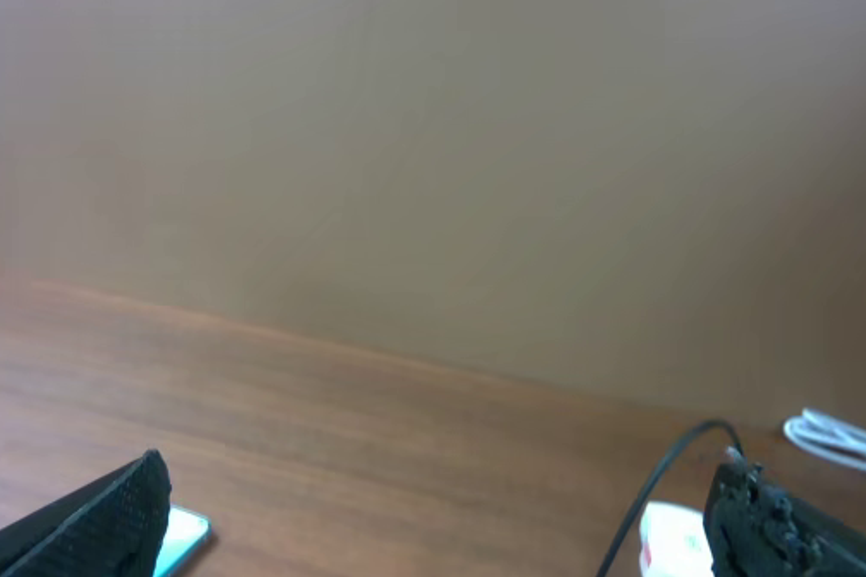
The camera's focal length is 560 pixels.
What translation, sideways and vertical only, points the jaws at the phone? In cm, please.
Jog 16.9 cm to the left and 23.4 cm down.

